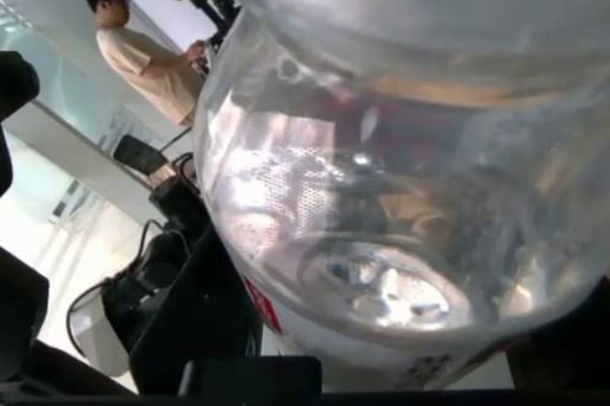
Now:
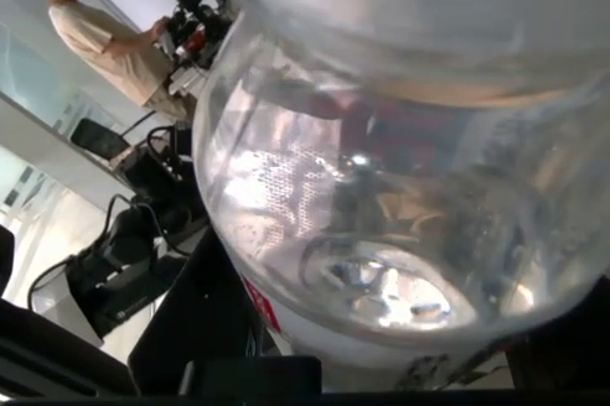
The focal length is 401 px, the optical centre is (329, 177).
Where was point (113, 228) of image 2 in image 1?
[146, 252]
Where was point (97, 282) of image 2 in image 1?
[130, 305]
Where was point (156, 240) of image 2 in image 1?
hidden
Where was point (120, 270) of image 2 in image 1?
[152, 293]
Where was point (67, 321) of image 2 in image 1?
[101, 343]
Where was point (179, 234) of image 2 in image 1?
hidden
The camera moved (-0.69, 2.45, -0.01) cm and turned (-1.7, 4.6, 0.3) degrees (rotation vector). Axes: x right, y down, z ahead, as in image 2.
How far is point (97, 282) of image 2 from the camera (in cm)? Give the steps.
Same point in image 1: (130, 305)
Lens distortion: small
Corrected for the turn = (130, 305) rotated by (1.7, -4.6, -0.3) degrees = (91, 299)
Shift in y = 299 - 282 = 17 px
Pixels from centre = 299 - 177 = 122 px
Depth = (focal length * move down - pixels from centre * move ahead) / shift = (401 * 2.45 - 122 * (-0.01)) / 17 = (982.45 - (-1.22)) / 17 = 983.67 / 17 = 57.9 cm
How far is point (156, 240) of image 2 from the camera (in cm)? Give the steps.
Same point in image 1: hidden, so can't triangulate
Estimated depth ≈ 56.7 cm
